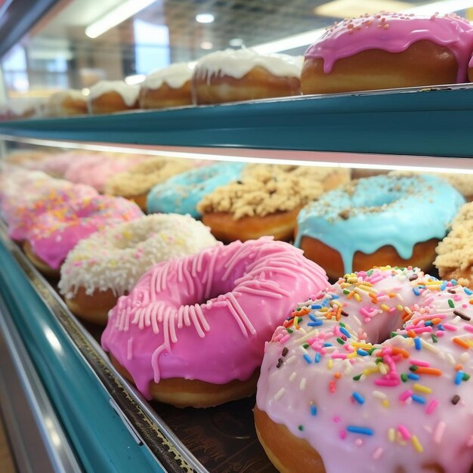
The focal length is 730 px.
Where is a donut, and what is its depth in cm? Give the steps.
Pixel: (207, 319)
Opposite edges: (122, 372), (307, 259)
Apparent span = sqrt((307 - 122)**2 + (372 - 259)**2) = 217 px
Real span ~ 9.2 cm
Depth = focal length * real span / apparent span = 730 * 9.2 / 217 = 30.9 cm
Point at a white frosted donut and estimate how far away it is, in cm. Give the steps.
Pixel: (125, 259)
Opposite edges: (62, 294), (198, 221)
Apparent span = sqrt((198 - 62)**2 + (294 - 221)**2) = 154 px
Real span ~ 8.5 cm
Depth = focal length * real span / apparent span = 730 * 8.5 / 154 = 40.3 cm
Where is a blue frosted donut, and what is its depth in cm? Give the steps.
Pixel: (378, 222)
Opposite edges: (295, 242), (464, 201)
Apparent span = sqrt((464 - 295)**2 + (242 - 201)**2) = 174 px
Real span ~ 9.1 cm
Depth = focal length * real span / apparent span = 730 * 9.1 / 174 = 38.2 cm
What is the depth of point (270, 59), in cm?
34.7
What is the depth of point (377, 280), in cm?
29.8
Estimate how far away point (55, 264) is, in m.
0.467
